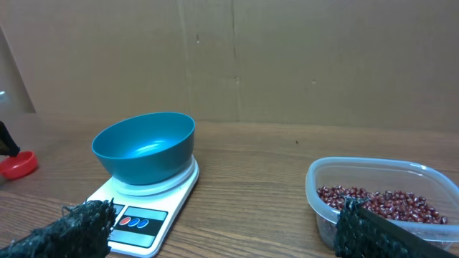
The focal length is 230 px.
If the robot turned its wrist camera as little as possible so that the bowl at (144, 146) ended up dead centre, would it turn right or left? left
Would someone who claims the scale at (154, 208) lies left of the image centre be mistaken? no
